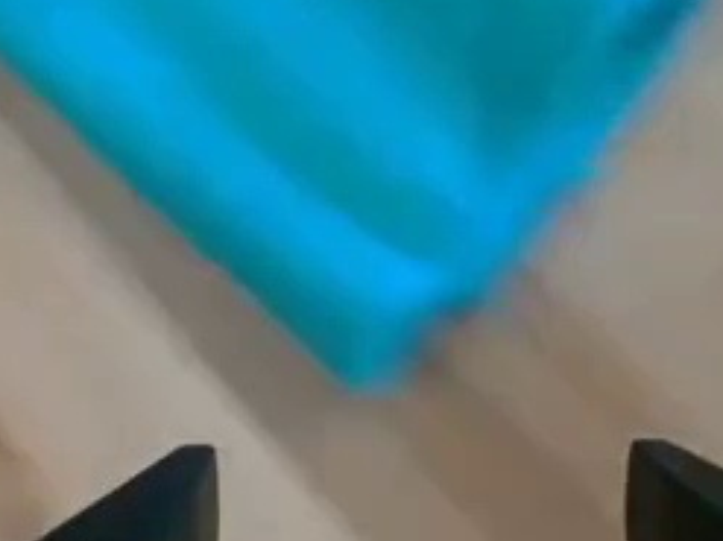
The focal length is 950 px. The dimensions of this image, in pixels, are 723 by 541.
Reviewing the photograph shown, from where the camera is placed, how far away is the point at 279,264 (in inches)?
6.27

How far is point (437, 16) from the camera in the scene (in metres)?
0.153

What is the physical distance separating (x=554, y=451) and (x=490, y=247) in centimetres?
3.3

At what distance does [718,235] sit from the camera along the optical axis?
0.140 meters

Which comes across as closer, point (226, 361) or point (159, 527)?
point (159, 527)

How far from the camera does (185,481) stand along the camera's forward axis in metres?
0.092

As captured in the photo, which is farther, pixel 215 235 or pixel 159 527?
pixel 215 235

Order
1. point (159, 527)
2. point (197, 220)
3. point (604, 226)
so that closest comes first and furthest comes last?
point (159, 527)
point (604, 226)
point (197, 220)

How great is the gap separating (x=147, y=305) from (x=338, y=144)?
45 mm

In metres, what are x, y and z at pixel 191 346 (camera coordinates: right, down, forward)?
(-0.030, 0.014, 0.166)

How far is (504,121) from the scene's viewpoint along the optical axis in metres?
0.149

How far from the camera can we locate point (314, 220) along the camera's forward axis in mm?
158

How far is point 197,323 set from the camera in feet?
0.545

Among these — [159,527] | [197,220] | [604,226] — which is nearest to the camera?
[159,527]

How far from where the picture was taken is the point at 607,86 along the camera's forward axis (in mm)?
145

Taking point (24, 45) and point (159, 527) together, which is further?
point (24, 45)

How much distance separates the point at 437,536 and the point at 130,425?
0.059 metres

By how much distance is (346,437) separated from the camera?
156 millimetres

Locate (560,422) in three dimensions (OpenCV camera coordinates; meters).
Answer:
(0.030, 0.024, 0.145)

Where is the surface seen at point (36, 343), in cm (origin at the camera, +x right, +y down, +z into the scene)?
(-6.1, 1.4, 17.6)

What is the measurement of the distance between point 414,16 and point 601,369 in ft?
0.208

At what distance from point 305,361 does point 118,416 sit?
3.8cm

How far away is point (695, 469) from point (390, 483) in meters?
0.066
